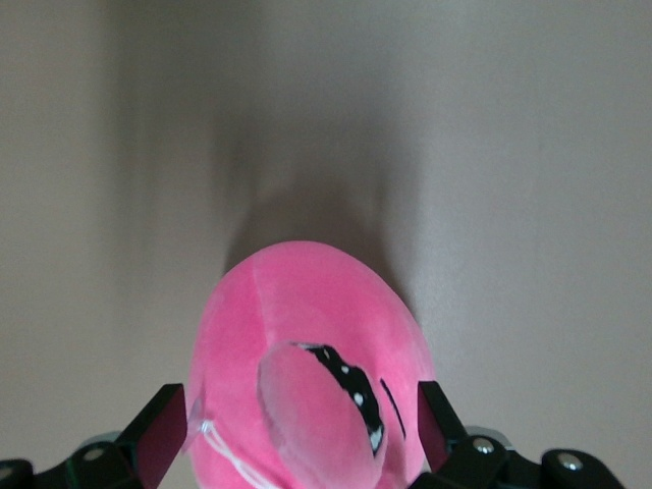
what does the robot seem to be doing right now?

gripping a soft toy

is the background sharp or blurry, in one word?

blurry

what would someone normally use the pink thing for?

playing or cuddling

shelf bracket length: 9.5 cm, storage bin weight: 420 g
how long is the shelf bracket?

the shelf bracket is 9.5 cm long.

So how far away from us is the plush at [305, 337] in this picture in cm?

~18.2 cm

